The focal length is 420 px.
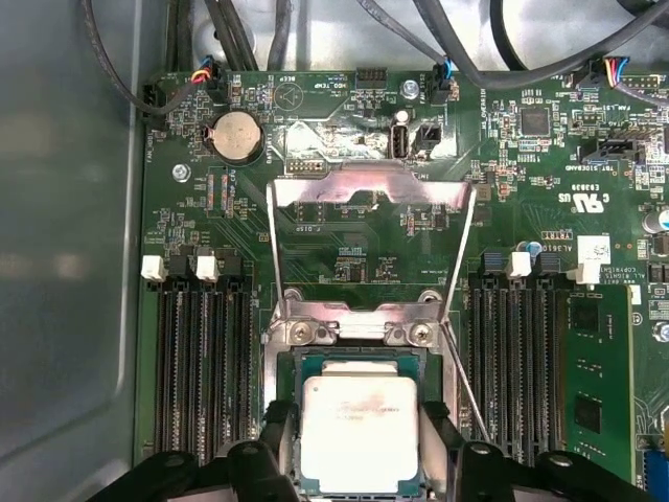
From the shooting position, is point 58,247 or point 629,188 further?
point 629,188

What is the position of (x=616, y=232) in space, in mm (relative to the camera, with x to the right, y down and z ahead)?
(115, -9, 166)

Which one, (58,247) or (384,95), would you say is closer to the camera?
(58,247)

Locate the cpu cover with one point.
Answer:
(365,185)

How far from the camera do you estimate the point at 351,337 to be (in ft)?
0.528

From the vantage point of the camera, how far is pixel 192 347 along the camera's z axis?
0.165 metres

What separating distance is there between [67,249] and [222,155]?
6.6 cm

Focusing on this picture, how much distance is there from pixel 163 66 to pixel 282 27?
57mm

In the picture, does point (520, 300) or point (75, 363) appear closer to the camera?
point (75, 363)

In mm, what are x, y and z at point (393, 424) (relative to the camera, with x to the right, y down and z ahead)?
(23, 63, 155)

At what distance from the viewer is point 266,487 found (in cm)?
8.9

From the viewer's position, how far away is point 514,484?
99 mm

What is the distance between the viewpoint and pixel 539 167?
169 mm

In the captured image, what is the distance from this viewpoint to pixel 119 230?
0.160 m

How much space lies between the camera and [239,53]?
0.608 feet

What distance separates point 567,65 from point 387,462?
17.0 centimetres

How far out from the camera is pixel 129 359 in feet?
0.535

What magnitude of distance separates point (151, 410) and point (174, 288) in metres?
0.050
